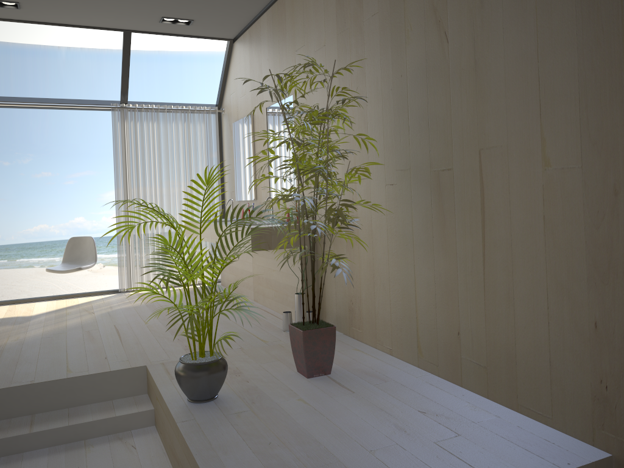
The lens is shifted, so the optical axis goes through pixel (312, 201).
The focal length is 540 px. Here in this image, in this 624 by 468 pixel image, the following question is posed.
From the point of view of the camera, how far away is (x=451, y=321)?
9.00 ft

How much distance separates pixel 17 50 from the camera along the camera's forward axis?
14706 mm

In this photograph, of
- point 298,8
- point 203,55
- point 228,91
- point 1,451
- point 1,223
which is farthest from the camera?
point 203,55

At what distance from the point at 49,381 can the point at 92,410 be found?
30 cm

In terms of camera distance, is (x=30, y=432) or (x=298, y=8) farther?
(x=298, y=8)

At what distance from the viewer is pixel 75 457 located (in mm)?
2667

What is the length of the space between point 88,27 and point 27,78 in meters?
11.2

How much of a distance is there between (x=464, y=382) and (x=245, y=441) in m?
1.14

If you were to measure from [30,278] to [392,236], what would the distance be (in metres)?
14.3

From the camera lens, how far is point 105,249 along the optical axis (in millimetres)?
15528

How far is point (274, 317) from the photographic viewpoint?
4.47m

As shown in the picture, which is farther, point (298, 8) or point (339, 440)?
point (298, 8)

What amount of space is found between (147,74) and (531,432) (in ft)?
51.2

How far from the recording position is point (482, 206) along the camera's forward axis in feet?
8.24

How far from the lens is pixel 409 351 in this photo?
3.10 metres

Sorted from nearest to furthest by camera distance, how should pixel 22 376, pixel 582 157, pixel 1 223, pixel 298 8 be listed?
1. pixel 582 157
2. pixel 22 376
3. pixel 298 8
4. pixel 1 223

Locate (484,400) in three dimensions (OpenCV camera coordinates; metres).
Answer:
(0.80, 0.92, 2.50)

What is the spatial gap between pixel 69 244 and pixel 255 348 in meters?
3.01

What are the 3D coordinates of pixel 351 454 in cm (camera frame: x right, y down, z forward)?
(15, 95, 203)

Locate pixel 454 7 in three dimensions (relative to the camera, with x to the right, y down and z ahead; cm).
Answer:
(70, -95, 264)

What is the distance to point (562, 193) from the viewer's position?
2.11m

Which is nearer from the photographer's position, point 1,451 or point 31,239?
point 1,451

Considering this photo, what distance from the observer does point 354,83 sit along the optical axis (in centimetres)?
356
